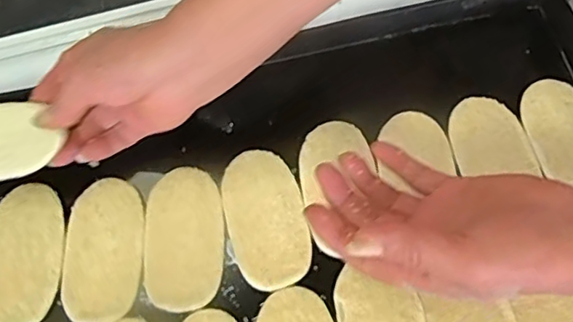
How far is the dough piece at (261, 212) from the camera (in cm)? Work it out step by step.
Opposite edges: (248, 150), (281, 289)
Actual size ≈ 11.2 cm
Size in pixels = √((281 - 248)² + (289 - 150)²) = 143 px
Focal length ≈ 580 px
Distance from the camera = focal length · actual size / size in pixels = 580 · 11.2 / 143 = 45.4 cm
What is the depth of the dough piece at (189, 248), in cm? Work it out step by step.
Opposite edges: (184, 167), (184, 313)
Actual size ≈ 11.3 cm
Size in pixels = 313 - 167 = 146 px
Distance from the camera = focal length · actual size / size in pixels = 580 · 11.3 / 146 = 44.9 cm
